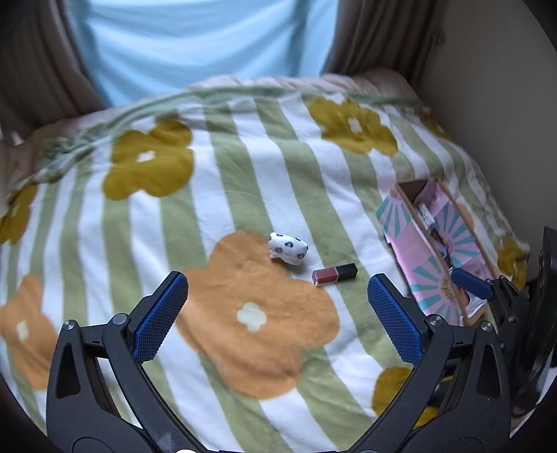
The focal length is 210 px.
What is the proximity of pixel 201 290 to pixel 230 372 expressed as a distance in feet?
0.49

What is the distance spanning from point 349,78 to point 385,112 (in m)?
0.25

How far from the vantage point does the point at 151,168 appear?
409mm

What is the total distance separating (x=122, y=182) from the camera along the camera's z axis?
0.39m

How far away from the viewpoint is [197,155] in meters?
0.44

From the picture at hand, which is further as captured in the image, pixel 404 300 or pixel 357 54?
pixel 357 54

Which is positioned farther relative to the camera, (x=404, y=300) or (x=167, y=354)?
(x=167, y=354)

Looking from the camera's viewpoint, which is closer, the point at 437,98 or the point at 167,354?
the point at 167,354

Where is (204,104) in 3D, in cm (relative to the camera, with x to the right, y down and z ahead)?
(-20.5, -30.6, 51.6)

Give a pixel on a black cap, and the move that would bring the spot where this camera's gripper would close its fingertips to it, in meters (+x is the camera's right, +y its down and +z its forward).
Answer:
(348, 271), offset (0.129, 0.070, 0.239)

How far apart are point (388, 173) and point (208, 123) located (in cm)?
47.9

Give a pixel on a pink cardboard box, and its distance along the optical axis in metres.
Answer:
(429, 242), 0.308 metres

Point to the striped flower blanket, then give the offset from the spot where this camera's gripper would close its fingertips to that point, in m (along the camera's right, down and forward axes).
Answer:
(244,181), offset (-0.069, -0.102, 0.303)

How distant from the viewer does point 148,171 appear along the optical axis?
15.90 inches

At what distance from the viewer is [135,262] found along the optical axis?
321 millimetres

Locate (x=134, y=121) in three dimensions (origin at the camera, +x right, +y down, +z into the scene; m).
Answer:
(-0.417, -0.271, 0.479)

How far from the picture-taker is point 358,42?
0.64 m

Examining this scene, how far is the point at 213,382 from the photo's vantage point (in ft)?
0.82

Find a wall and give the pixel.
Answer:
[494, 105]

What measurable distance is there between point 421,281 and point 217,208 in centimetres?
42.2

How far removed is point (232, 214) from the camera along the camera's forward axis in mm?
404
